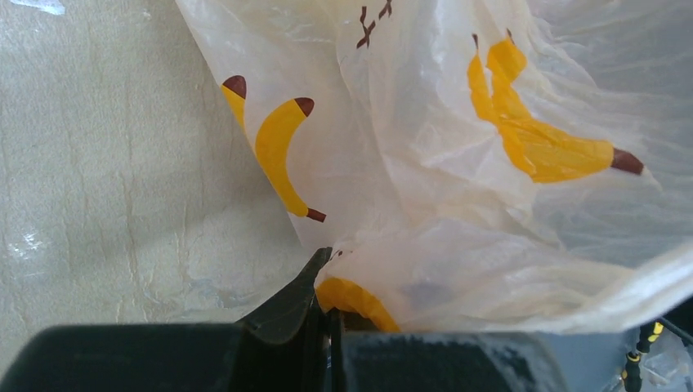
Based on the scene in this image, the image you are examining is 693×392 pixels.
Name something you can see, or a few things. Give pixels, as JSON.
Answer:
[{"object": "bag", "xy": [458, 163]}]

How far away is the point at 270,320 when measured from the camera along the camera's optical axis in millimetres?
77

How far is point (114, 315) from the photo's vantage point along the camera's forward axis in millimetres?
173

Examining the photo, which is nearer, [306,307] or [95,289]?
[306,307]

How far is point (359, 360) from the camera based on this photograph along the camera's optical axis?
0.032m

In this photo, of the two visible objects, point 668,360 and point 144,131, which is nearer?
point 144,131

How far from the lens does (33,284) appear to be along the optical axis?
15.2 centimetres

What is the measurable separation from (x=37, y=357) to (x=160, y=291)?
0.169 metres

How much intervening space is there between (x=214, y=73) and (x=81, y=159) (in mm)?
67

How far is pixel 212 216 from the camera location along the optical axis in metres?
0.184

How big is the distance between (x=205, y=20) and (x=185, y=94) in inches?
1.32

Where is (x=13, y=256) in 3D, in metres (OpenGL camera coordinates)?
(-0.141, -0.024, -0.145)

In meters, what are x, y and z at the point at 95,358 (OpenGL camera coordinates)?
(-0.023, -0.015, -0.032)

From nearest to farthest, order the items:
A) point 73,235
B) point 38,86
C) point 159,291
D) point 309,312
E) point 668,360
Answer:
point 309,312
point 38,86
point 73,235
point 159,291
point 668,360

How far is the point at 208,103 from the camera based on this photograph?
165 mm

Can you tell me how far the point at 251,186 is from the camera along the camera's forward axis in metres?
0.189

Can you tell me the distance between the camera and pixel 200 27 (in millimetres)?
147

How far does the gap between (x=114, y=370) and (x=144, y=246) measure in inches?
6.34
